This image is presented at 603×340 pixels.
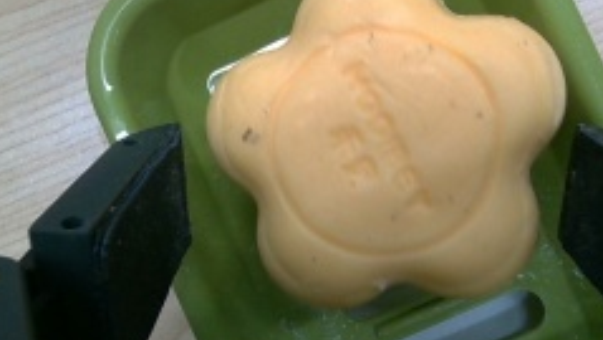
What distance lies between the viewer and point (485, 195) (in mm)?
76

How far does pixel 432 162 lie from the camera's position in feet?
0.252

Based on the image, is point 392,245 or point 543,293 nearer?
point 392,245

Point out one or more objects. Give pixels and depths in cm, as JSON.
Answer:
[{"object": "green soap dish", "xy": [127, 39], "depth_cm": 11.1}, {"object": "orange flower-shaped soap", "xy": [387, 134], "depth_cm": 7.8}]

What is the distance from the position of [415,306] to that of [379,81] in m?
0.071

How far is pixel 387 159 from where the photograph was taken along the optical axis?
7.8cm

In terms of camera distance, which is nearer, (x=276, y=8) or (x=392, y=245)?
(x=392, y=245)

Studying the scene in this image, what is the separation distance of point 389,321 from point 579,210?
0.058 metres

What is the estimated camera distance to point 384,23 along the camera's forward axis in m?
0.079

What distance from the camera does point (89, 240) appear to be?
64 mm

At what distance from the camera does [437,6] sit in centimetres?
8.1

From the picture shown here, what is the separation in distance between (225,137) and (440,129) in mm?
32

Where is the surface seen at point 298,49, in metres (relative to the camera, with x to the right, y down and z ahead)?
(0.000, -0.018, 0.083)

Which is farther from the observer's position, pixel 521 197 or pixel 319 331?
pixel 319 331

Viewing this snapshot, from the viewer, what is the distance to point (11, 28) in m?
0.151

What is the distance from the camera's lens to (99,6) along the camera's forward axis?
5.77 inches

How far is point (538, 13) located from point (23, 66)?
0.130 meters

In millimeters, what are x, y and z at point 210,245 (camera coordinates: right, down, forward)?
(-17, 14, 102)
